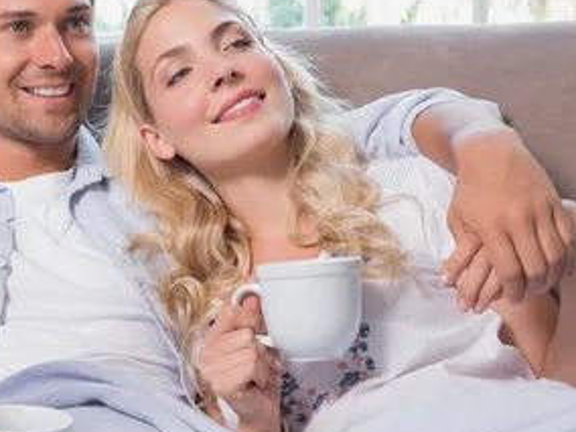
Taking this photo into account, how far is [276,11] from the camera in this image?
2934mm

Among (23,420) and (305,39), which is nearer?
(23,420)

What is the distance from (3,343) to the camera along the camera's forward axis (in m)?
1.63

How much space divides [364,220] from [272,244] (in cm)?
15

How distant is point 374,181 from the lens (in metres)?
1.73

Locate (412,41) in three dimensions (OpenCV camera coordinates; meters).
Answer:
(0.17, -0.24, 1.94)

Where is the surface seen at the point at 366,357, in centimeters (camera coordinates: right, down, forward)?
(9, 16, 159)

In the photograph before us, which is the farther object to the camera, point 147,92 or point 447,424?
point 147,92

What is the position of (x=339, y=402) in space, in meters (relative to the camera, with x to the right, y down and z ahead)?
(0.06, 0.21, 1.57)

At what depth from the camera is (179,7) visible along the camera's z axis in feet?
5.79

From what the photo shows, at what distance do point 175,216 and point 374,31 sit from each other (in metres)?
0.42

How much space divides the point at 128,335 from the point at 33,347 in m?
0.11

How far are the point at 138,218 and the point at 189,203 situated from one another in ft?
0.26

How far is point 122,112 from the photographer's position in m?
1.84

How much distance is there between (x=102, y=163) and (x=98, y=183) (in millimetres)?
46

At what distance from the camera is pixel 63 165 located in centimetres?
189

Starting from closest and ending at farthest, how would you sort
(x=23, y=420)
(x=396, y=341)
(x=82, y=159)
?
(x=23, y=420) → (x=396, y=341) → (x=82, y=159)

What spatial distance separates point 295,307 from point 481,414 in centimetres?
20

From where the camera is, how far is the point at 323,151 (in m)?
1.73

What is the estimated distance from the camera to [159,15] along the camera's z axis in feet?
5.81

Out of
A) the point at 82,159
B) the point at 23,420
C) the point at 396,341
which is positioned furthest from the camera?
the point at 82,159

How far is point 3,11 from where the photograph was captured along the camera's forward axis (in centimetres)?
183
